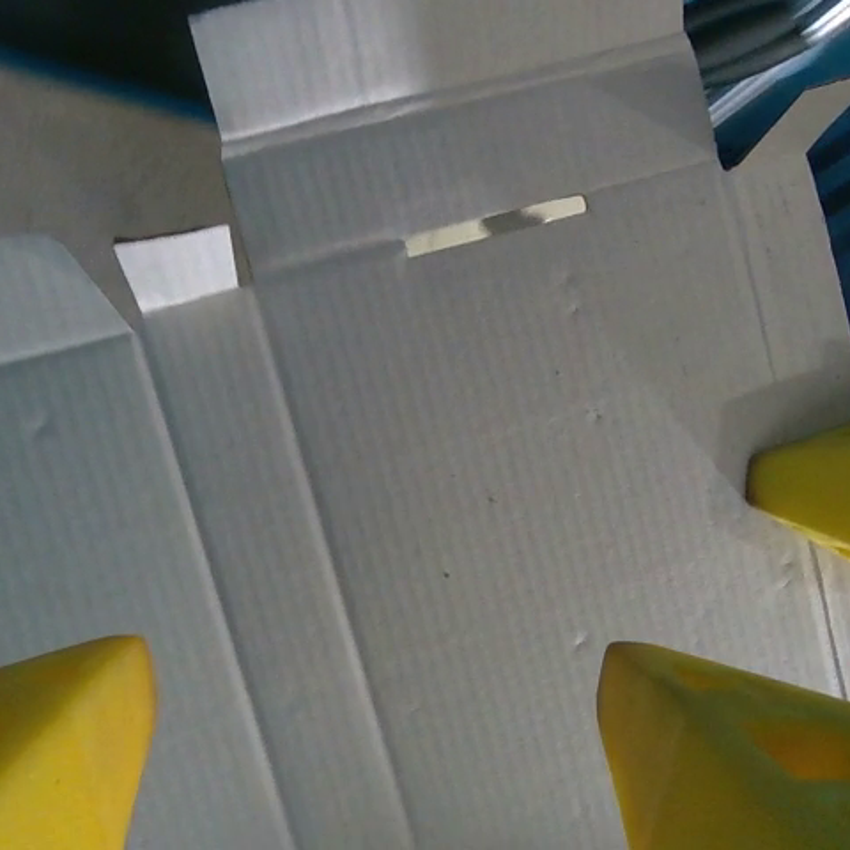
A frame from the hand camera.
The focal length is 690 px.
(1) What is the separation between the fingertips and the cardboard near (378, 486) (cm)? No need to be exact.
Solution: Close to 9 cm.
